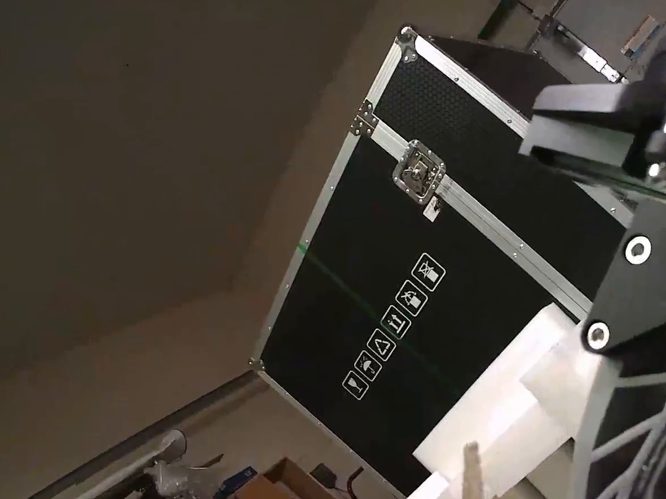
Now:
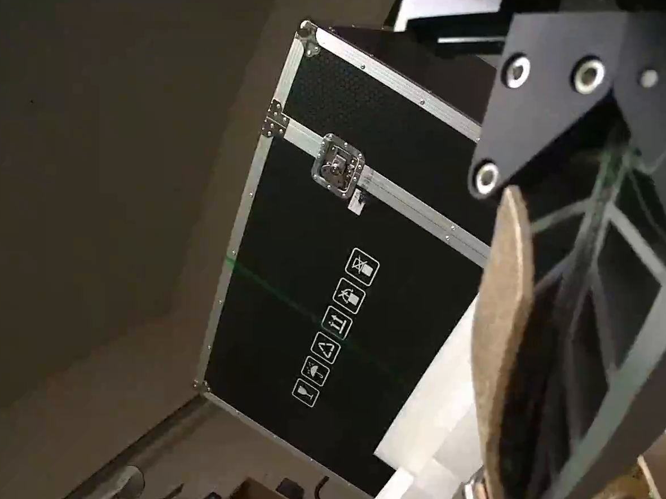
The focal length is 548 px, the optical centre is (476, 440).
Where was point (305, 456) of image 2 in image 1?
[345, 446]
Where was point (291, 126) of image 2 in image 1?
[379, 127]
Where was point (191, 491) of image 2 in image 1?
[229, 463]
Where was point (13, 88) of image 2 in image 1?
[111, 49]
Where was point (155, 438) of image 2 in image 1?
[202, 407]
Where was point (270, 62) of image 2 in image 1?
[363, 58]
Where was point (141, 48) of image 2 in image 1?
[240, 28]
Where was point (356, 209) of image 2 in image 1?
[431, 215]
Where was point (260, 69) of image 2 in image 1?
[353, 63]
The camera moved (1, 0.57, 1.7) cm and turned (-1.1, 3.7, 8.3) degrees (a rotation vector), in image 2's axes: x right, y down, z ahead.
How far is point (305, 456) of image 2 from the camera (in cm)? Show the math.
Same point in image 1: (345, 446)
Lens distortion: small
Without the rotation = (345, 446) rotated by (1.1, -3.7, -8.3) degrees = (309, 457)
Disparity in x = 309 - 305 = 4 px, too small to triangulate
Estimated depth ≈ 164.3 cm
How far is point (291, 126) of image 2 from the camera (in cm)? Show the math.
Same point in image 1: (379, 127)
Lens distortion: too large to triangulate
Estimated depth ≈ 109.5 cm
